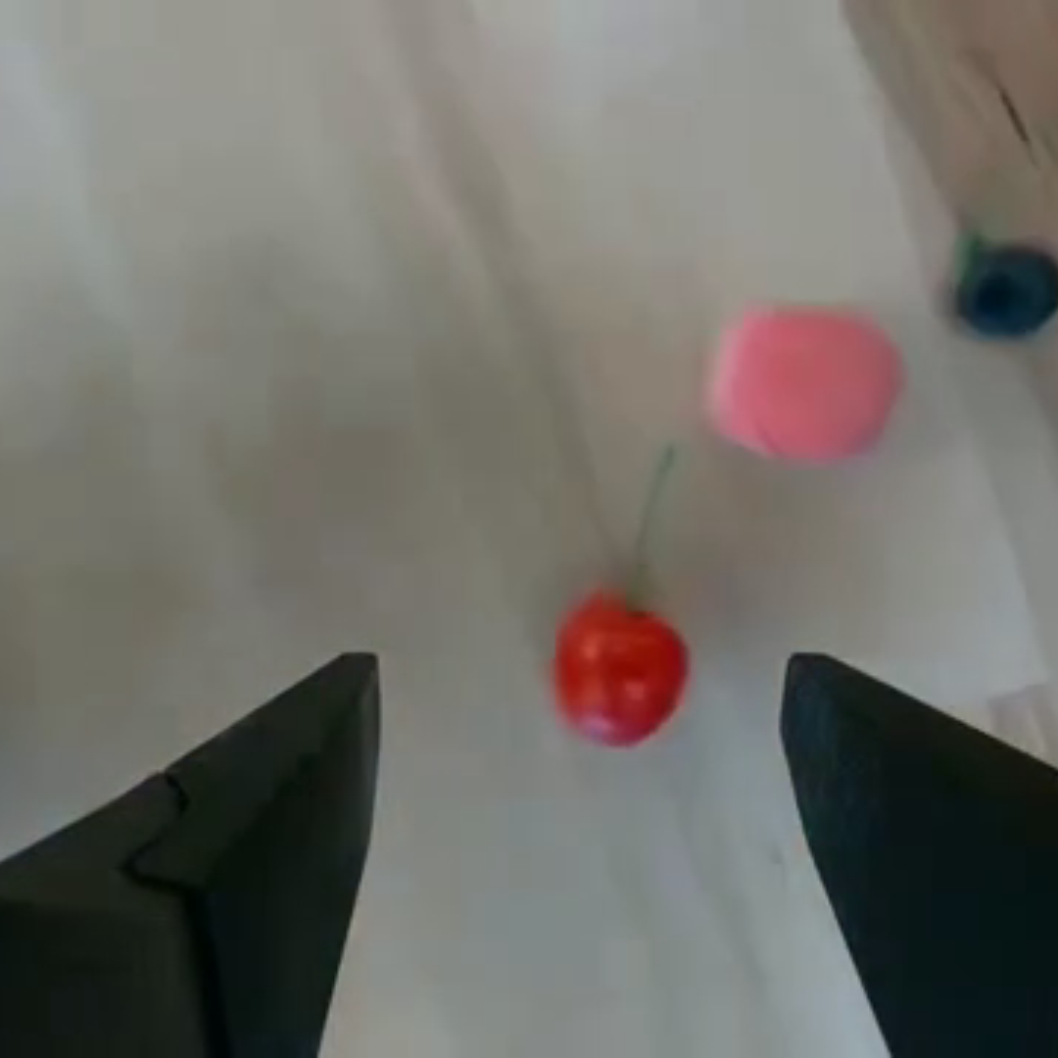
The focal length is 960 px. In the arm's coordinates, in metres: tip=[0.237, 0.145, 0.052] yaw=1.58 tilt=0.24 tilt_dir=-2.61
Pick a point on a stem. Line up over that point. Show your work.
Stem: pixel (650, 518)
Going straight down, the gripper lands at: (616, 602)
Gap right in the picture ≈ 0.006 m
Gap up in the picture ≈ 0.014 m
Picture right, in the arm's axes = (cos(yaw), sin(yaw)) = (cos(1.58), sin(1.58)) = (-0.009, 1.000)
Picture up, in the arm's axes = (-sin(yaw), cos(yaw)) = (-1.000, -0.009)
Move = gap right * picture right + gap up * picture up = 0.006 * (-0.009, 1.000) + 0.014 * (-1.000, -0.009) = (-0.014, 0.006) m
Goal = tip + move = (0.237, 0.145) + (-0.014, 0.006) = (0.223, 0.151) m
Distance to move = sqrt((-0.014)^2 + 0.006^2) = 0.015 m
Lined up before moving (within 0.02 m)? 0.015 < 0.02, so yes
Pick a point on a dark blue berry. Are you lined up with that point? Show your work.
Dark blue berry: pixel (1006, 286)
Going straight down, the gripper lands at: (616, 602)
Gap right in the picture ≈ 0.062 m
Gap up in the picture ≈ 0.052 m
Picture right, in the arm's axes = (cos(yaw), sin(yaw)) = (cos(1.58), sin(1.58)) = (-0.009, 1.000)
Picture up, in the arm's axes = (-sin(yaw), cos(yaw)) = (-1.000, -0.009)
Move = gap right * picture right + gap up * picture up = 0.062 * (-0.009, 1.000) + 0.052 * (-1.000, -0.009) = (-0.053, 0.062) m
Goal = tip + move = (0.237, 0.145) + (-0.053, 0.062) = (0.184, 0.207) m
Distance to move = sqrt((-0.053)^2 + 0.062^2) = 0.082 m
Lined up (within 0.02 m)? 0.082 >= 0.02, so no
